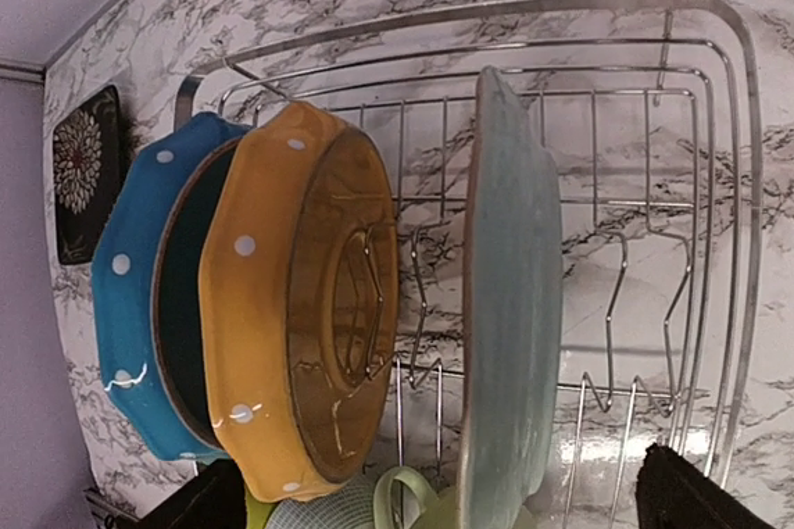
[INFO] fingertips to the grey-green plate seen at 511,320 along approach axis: 3.5 centimeters
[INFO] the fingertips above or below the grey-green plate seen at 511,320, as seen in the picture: below
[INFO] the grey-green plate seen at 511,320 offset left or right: right 1.7 centimeters
